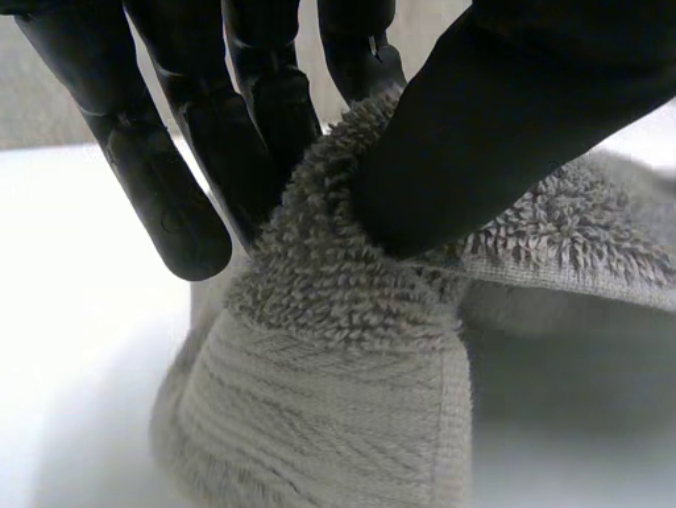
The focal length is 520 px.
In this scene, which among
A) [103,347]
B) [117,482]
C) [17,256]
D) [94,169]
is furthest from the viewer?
[94,169]

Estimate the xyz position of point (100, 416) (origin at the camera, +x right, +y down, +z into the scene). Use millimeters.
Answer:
(-121, 83, 260)

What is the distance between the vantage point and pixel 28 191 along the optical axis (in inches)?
20.09

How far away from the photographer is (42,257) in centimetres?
40.2

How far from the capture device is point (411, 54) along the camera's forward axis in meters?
0.71

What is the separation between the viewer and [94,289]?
0.36m

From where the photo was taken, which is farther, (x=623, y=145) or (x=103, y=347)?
(x=623, y=145)

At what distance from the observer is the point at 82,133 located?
63.2cm

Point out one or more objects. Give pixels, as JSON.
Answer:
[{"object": "towel", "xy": [336, 412]}]

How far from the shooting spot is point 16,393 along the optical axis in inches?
10.87

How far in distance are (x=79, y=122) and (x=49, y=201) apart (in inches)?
6.97

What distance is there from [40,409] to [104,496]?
0.07 meters

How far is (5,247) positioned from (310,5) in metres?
0.45

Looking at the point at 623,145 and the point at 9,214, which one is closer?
the point at 9,214

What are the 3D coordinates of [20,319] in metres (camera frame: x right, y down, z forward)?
(-0.207, 0.043, 0.334)

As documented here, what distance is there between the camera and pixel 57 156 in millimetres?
599

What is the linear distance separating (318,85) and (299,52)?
0.05 meters

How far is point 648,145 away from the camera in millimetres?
649
